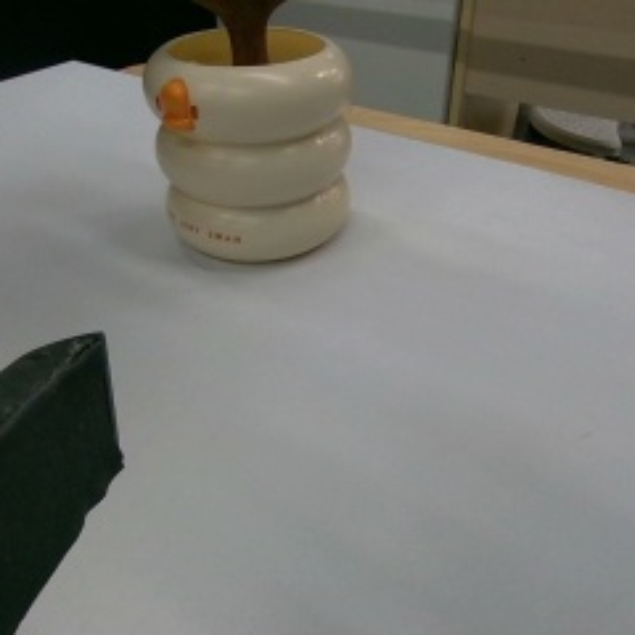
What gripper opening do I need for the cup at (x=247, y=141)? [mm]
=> 96 mm
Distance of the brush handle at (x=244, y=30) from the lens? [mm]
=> 272 mm
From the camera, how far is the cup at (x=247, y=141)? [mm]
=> 261 mm
